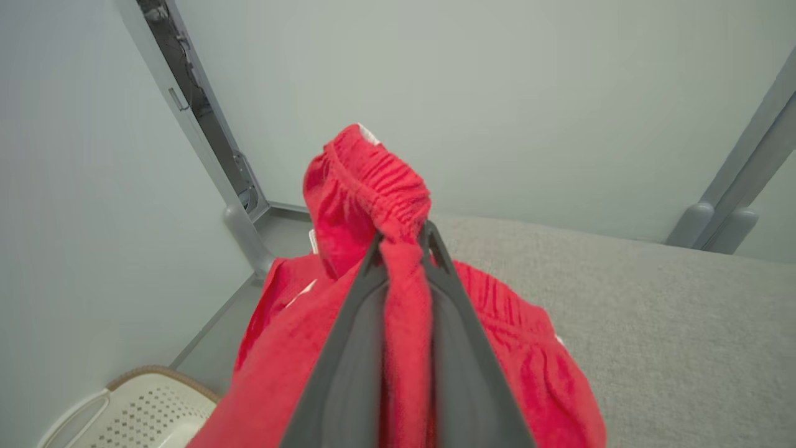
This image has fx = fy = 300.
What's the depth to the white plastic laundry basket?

It's roughly 46.5 cm from the lens.

